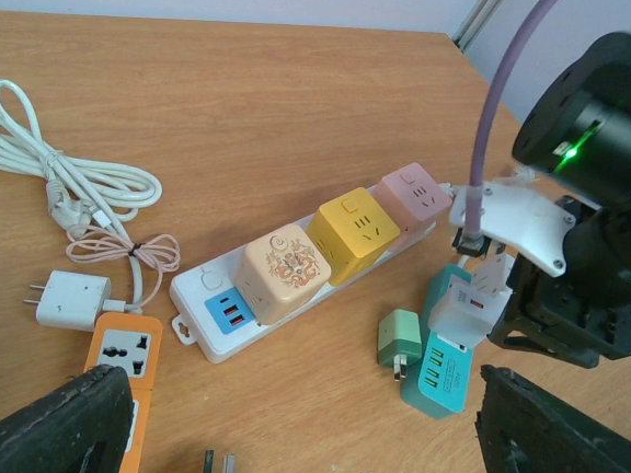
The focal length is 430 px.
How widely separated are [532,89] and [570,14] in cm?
12.2

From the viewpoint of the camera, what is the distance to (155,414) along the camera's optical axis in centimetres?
32.2

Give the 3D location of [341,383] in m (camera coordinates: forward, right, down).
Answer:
(0.389, 0.023, 0.134)

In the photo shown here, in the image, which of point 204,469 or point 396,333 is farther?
point 396,333

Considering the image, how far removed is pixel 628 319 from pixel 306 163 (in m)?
0.352

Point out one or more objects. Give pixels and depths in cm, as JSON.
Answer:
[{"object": "small charger", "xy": [68, 299], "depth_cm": 31.8}, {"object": "orange strip", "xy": [123, 357], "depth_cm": 30.7}, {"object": "white power strip", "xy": [199, 308], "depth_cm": 34.9}]

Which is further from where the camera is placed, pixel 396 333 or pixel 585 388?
pixel 585 388

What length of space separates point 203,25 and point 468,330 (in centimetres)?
52.8

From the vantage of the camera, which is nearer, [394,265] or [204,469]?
[204,469]

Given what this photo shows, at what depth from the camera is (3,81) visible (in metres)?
0.365

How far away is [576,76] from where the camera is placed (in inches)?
7.95

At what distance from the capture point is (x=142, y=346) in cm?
31.7

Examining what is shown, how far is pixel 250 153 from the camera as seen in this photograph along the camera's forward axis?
0.500 m

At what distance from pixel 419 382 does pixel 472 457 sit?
9.1cm

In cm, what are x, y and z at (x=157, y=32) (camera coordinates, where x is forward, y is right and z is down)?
(55.9, -21.0, -27.1)

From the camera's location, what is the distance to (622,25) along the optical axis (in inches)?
25.75

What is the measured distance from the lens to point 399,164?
58.3cm

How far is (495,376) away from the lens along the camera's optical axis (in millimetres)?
88
